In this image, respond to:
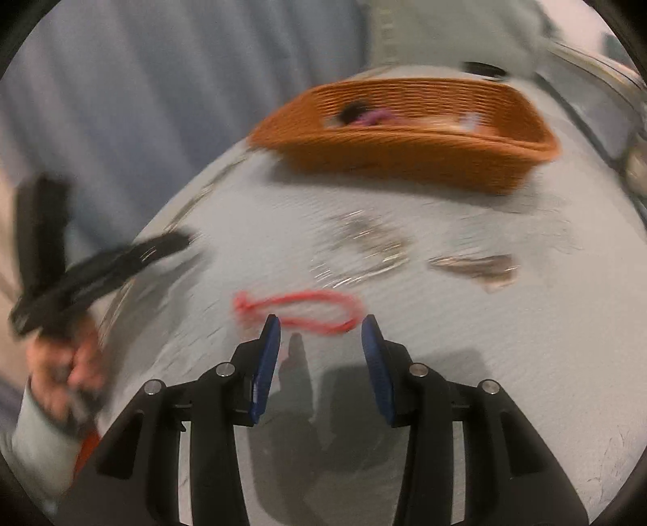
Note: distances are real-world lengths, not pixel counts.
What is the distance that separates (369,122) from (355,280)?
0.146 m

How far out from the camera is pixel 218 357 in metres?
0.155

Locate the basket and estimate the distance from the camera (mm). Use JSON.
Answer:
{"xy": [404, 150], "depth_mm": 163}

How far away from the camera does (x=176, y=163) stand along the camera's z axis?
462 millimetres

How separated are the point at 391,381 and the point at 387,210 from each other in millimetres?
149

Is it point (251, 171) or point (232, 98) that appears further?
point (232, 98)

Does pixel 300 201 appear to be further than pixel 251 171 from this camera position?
No

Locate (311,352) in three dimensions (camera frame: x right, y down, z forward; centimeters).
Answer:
(-0.6, 5.2, 13.9)

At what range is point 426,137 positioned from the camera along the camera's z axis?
139 millimetres

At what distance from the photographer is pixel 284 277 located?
0.181 m

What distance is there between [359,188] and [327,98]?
0.193m

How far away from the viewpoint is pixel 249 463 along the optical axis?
10.4 cm

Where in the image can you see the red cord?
(299, 310)

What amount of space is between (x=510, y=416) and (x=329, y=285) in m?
0.133

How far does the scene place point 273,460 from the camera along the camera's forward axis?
103 millimetres

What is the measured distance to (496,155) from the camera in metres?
0.119

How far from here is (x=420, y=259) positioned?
0.156m

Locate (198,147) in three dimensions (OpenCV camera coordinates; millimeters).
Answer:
(-297, -276, 497)

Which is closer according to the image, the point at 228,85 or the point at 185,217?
the point at 185,217
